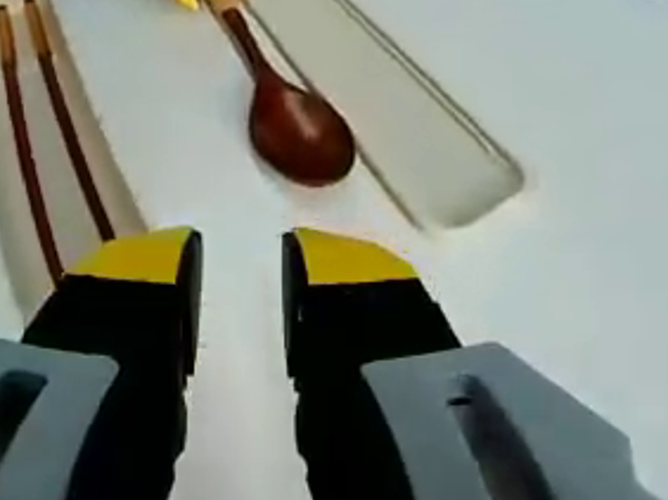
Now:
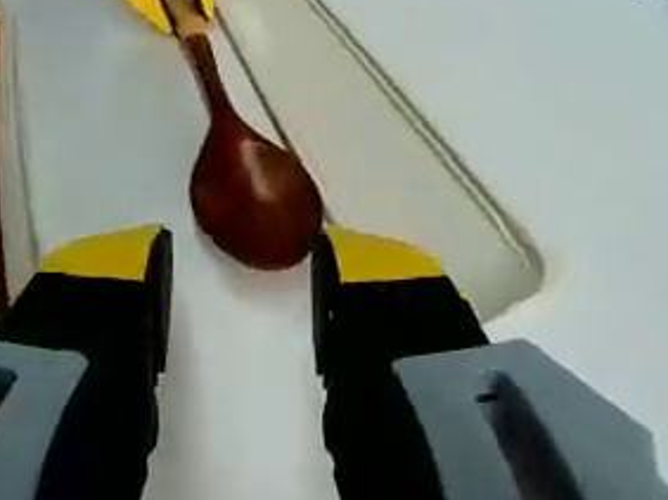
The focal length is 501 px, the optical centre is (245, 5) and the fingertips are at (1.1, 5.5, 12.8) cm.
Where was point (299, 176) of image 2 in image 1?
[333, 117]
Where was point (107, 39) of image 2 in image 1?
[143, 17]
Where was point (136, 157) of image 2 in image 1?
[197, 117]
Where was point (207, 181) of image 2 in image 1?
[266, 127]
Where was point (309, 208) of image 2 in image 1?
[344, 142]
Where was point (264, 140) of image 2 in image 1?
[300, 91]
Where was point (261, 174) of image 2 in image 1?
[305, 116]
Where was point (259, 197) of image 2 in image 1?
[306, 136]
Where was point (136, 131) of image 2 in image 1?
[192, 96]
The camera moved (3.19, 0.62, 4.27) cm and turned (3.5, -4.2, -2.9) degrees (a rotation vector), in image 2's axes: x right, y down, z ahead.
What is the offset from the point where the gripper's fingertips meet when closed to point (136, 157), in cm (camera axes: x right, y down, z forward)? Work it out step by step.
Match in image 1: (197, 117)
Lens distortion: small
Without the rotation = (197, 117) rotated by (-3.5, 4.2, 2.9) degrees = (227, 147)
Shift in x = 227 - 136 = 91 px
Pixels from centre = 227 - 245 = -18 px
Depth = (focal length * move right - pixels from centre * move ahead) / shift = (501 * 3.19 - (-18) * 4.27) / 91 = (1598.19 - (-76.86)) / 91 = 1675.05 / 91 = 18.4 cm
Right of the camera ~ -4.2 cm
Down from the camera ~ 5.9 cm
From the fingertips = (right, down, depth) - fingertips = (-4.2, 5.9, 18.4) - (1.1, 5.5, 12.8) = (-5.3, 0.4, 5.6) cm
Between the fingers? no
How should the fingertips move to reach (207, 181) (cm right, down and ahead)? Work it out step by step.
Match in image 1: (266, 127)
Lens distortion: small
Without the rotation = (266, 127) rotated by (-3.5, 4.2, 2.9) degrees = (296, 163)
Shift in x = 296 - 207 = 89 px
Pixels from centre = 296 - 245 = 51 px
Depth = (focal length * move right - pixels from centre * move ahead) / shift = (501 * 3.19 - 51 * 4.27) / 89 = (1598.19 - 217.77) / 89 = 1380.42 / 89 = 15.5 cm
Right of the camera ~ -1.2 cm
Down from the camera ~ 5.7 cm
From the fingertips = (right, down, depth) - fingertips = (-1.2, 5.7, 15.5) - (1.1, 5.5, 12.8) = (-2.3, 0.2, 2.7) cm
Between the fingers? no
